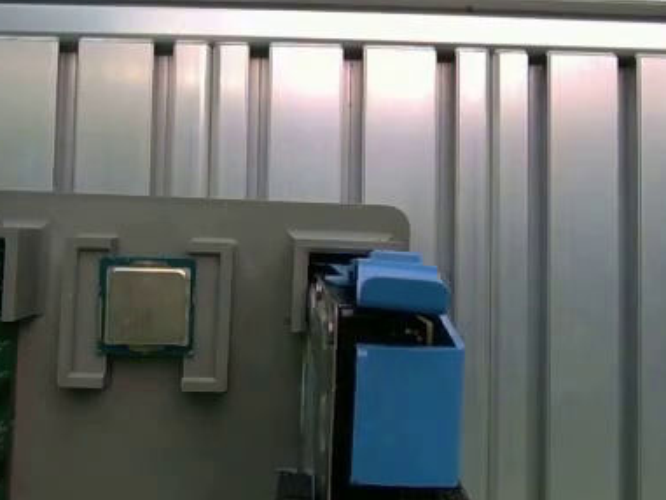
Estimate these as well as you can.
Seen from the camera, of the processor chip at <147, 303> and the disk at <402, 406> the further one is the processor chip.
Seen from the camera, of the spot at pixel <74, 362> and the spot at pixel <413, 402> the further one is the spot at pixel <74, 362>.
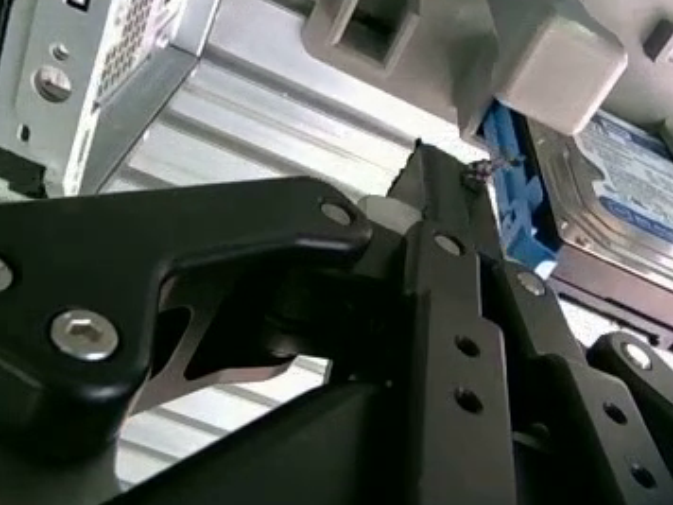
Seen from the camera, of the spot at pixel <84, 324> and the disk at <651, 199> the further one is the disk at <651, 199>.
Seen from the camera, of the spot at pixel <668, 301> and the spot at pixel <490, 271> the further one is the spot at pixel <668, 301>.
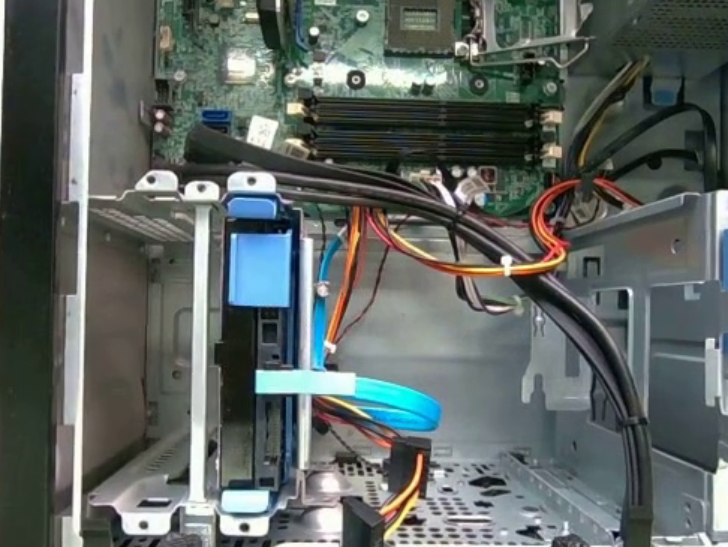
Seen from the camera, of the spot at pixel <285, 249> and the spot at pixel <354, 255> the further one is the spot at pixel <354, 255>.
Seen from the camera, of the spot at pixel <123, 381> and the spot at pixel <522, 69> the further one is the spot at pixel <522, 69>.
